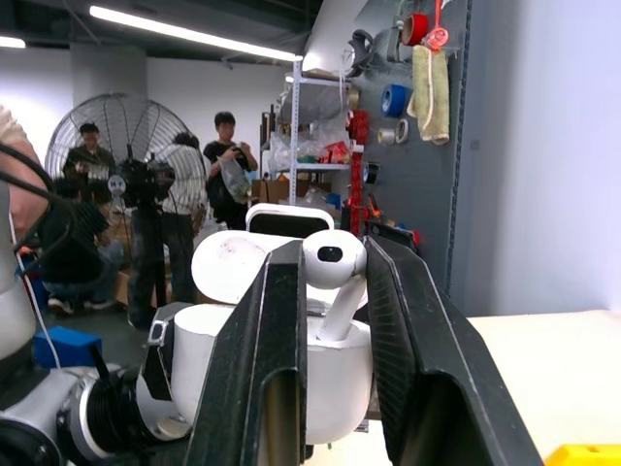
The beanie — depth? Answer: I'd need a view that shows the beanie, and this one doesn't.
